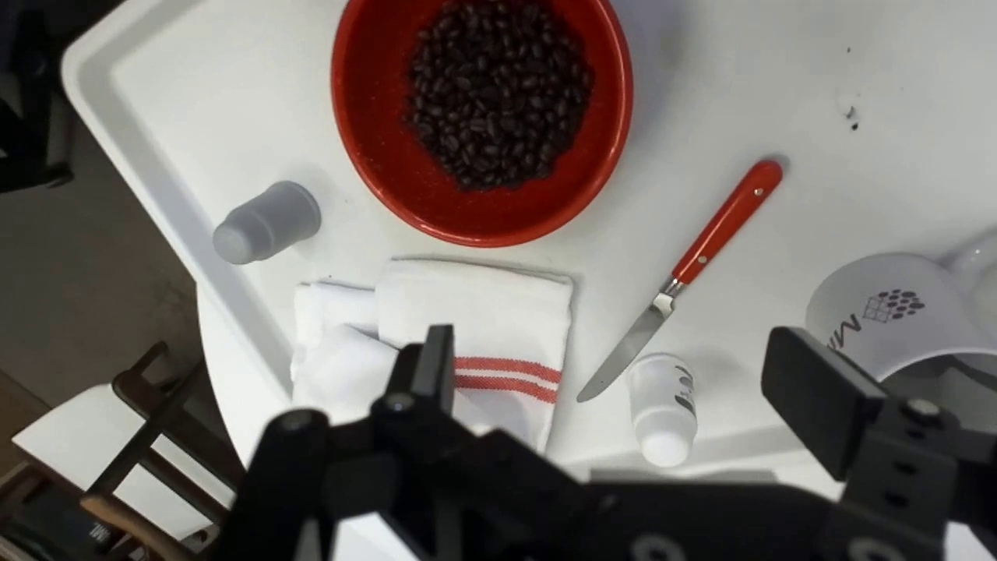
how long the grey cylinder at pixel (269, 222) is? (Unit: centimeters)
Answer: about 8.3 cm
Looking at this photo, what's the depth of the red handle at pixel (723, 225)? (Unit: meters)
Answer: about 0.342 m
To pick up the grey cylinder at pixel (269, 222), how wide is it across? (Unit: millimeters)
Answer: about 40 mm
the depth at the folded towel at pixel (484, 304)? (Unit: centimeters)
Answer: about 40.7 cm
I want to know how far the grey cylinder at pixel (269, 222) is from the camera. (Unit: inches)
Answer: about 15.1 in
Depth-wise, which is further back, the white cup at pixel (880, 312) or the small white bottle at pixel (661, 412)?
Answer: the small white bottle
